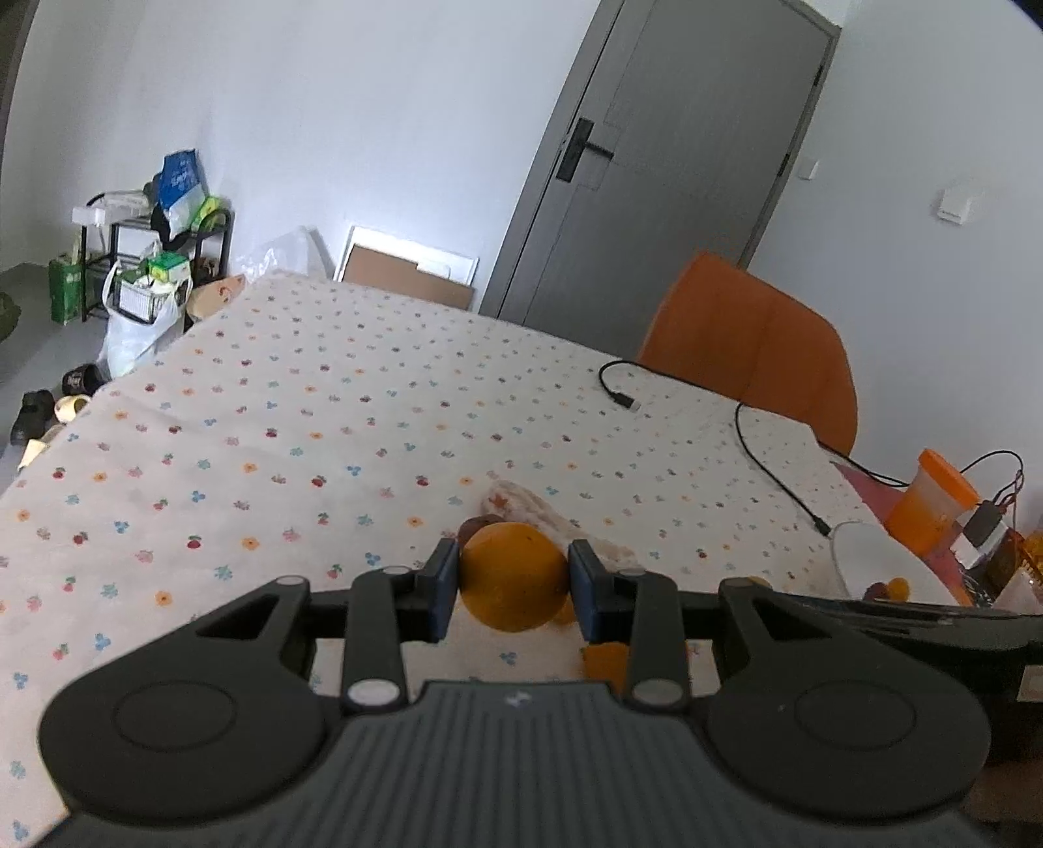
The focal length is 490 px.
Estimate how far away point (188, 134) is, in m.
1.209
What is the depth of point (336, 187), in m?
1.421
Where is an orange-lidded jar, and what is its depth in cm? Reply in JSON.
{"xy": [918, 516], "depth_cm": 42.5}
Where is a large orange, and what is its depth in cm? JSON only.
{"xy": [512, 569], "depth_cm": 12.9}
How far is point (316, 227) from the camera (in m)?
1.487
